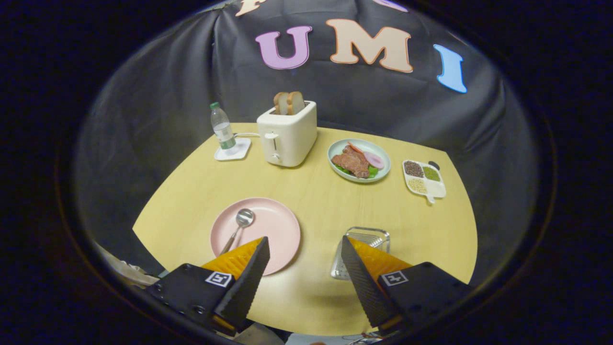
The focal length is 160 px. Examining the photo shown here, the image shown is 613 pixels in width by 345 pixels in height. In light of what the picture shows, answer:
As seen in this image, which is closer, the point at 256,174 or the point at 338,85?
the point at 256,174

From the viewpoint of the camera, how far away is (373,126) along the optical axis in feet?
2.212

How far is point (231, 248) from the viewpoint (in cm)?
28.6

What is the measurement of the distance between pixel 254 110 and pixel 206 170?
504 millimetres

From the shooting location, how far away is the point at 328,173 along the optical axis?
458mm

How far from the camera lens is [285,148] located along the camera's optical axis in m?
0.415

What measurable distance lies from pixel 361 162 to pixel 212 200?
17.51 inches

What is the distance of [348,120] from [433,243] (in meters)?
0.677

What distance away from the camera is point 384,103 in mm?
562

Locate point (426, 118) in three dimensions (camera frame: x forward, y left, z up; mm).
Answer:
(516, -537, 318)

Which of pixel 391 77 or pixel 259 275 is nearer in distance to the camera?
pixel 259 275

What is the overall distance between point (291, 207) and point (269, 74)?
0.716 m

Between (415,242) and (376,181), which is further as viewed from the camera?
(376,181)

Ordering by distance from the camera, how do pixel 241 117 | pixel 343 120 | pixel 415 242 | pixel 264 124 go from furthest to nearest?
pixel 241 117 > pixel 343 120 > pixel 264 124 > pixel 415 242

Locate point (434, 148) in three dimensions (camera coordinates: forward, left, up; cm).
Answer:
(60.4, -63.9, 17.9)

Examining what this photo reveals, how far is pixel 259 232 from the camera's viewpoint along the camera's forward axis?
0.319 metres

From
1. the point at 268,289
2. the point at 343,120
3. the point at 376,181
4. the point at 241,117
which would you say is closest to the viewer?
the point at 268,289

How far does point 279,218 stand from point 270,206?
41mm

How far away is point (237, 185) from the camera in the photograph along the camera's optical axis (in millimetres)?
428

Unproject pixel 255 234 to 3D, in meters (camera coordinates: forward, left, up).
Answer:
(0.316, 0.120, -0.142)

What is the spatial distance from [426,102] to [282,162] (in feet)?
2.238

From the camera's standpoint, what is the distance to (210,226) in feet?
1.069

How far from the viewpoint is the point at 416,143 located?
0.636 m
